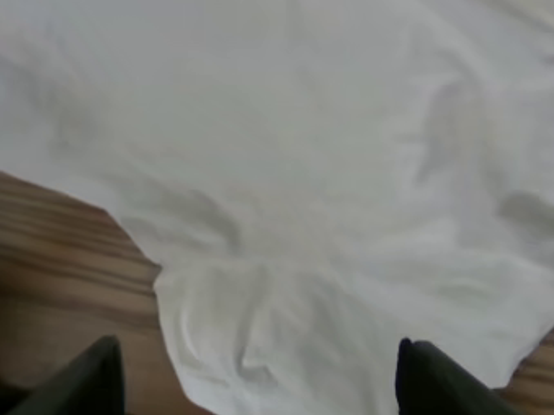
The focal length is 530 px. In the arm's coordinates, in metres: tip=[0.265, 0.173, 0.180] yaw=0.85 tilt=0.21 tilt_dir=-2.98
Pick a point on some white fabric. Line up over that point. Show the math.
White fabric: at (370, 126)
Where the gripper would land: (336, 130)
Offset right in the image ≈ 0.016 m
Offset up in the image ≈ 0.002 m
Image right, in the arm's axes = (cos(yaw), sin(yaw)) = (cos(0.85), sin(0.85)) = (0.660, 0.751)
Image up, in the arm's axes = (-sin(yaw), cos(yaw)) = (-0.751, 0.660)
Move = offset right × image right + offset up × image up = 0.016 × (0.660, 0.751) + 0.002 × (-0.751, 0.660) = (0.009, 0.013) m
Goal = tip + move = (0.265, 0.173) + (0.009, 0.013) = (0.274, 0.186) m
Distance to move = √(0.009² + 0.013²) = 0.016 m
Lined up before the move (within 0.02 m)? 0.016 < 0.02, so yes
